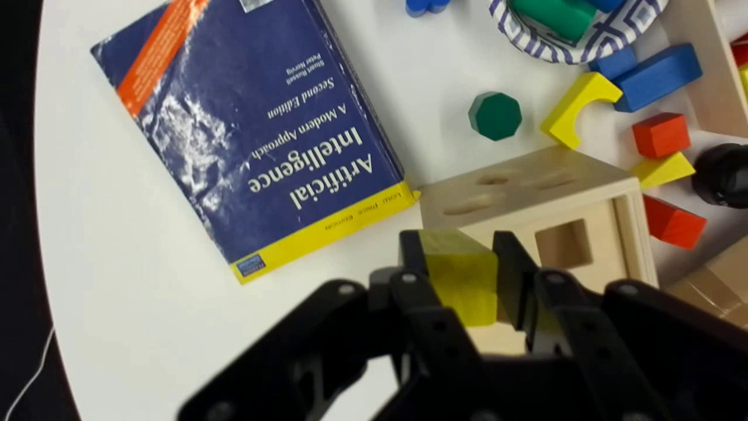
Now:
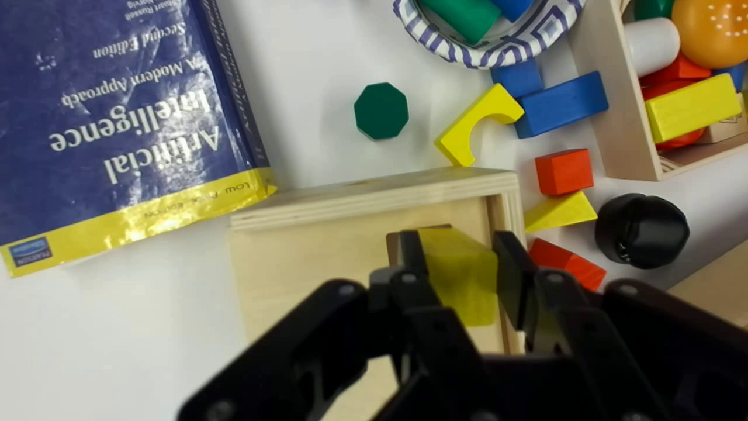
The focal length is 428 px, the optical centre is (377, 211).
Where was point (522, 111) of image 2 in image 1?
[621, 92]
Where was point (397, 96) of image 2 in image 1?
[512, 104]
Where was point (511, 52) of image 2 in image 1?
[608, 45]
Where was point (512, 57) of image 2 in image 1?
[610, 49]
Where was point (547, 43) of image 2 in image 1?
[641, 30]
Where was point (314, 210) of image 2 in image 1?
[485, 229]
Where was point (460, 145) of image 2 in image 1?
[567, 133]
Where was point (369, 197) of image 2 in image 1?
[524, 214]
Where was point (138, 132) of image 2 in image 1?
[310, 168]
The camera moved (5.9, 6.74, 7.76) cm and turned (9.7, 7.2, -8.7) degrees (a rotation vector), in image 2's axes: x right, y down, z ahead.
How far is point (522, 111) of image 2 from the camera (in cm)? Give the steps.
Match in image 1: (621, 92)
Lens distortion: small
With the camera's turn undone = (621, 92) rotated by (-9.7, -7.2, 8.7) degrees = (558, 203)
Parallax in y = 203 - 111 = 92 px
Pixels from centre = 203 - 211 = -8 px
Depth = (focal length * move down - pixels from centre * move ahead) / parallax = (428 * 6.74 - (-8) * 7.76) / 92 = (2884.72 - (-62.08)) / 92 = 2946.8 / 92 = 32.0 cm
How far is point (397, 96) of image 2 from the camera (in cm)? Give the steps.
Match in image 1: (512, 104)
Lens distortion: small
With the camera's turn undone = (512, 104) rotated by (-9.7, -7.2, 8.7) degrees = (461, 197)
Parallax in y = 197 - 96 = 101 px
Pixels from centre = 197 - 211 = -14 px
Depth = (focal length * move down - pixels from centre * move ahead) / parallax = (428 * 6.74 - (-14) * 7.76) / 101 = (2884.72 - (-108.64)) / 101 = 2993.36 / 101 = 29.6 cm
